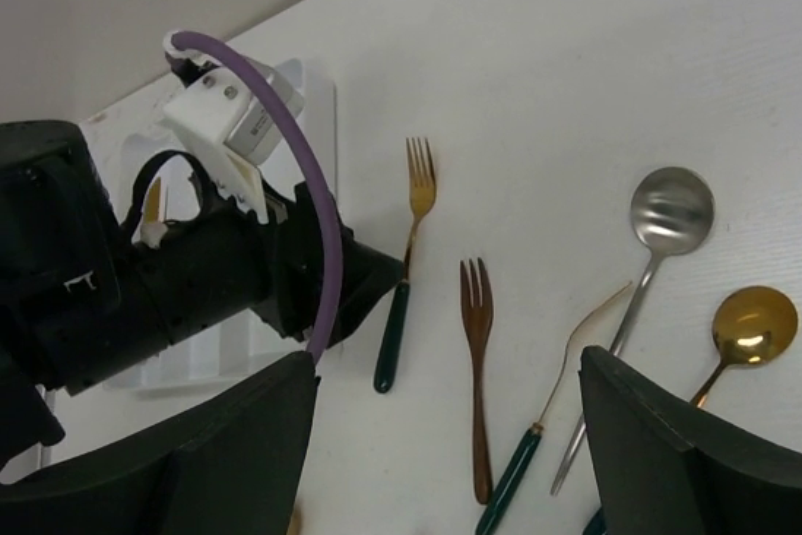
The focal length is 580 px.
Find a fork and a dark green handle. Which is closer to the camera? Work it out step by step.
Fork: pixel (417, 146), depth ~ 45.2 cm
Dark green handle: pixel (504, 490), depth ~ 36.6 cm
Comparison: 36.6 < 45.2
Closer: dark green handle
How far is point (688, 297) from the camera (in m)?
0.34
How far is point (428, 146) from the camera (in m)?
0.45
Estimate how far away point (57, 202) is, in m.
0.23
